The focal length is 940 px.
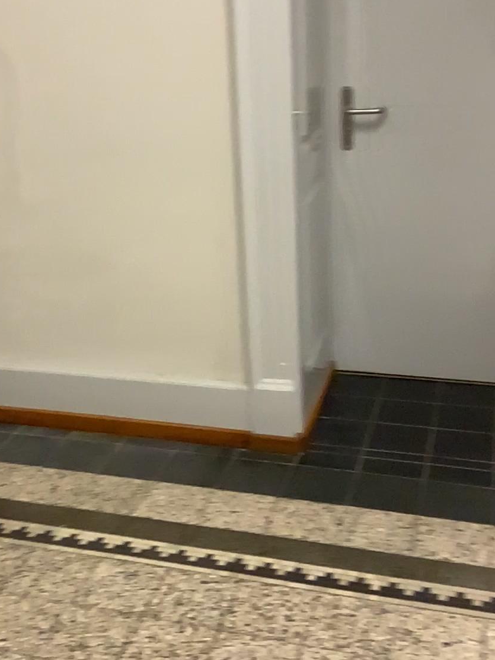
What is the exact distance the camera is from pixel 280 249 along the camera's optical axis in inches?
123

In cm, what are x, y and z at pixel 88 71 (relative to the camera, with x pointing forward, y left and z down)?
(290, 50, -82)

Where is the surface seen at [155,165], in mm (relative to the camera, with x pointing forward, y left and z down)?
(2957, 292, -525)

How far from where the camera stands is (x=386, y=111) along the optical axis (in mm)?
3357

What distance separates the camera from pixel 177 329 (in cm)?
315

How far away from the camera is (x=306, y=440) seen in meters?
3.22

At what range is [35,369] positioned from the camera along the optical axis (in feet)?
11.0

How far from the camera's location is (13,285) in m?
3.26

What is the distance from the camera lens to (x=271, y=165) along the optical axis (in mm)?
2997

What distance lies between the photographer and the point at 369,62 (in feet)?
10.8

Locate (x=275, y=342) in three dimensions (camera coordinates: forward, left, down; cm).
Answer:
(319, -9, 4)

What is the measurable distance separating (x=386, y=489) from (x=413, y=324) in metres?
0.90

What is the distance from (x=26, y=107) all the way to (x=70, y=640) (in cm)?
165

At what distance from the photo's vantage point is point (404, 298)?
3.60m
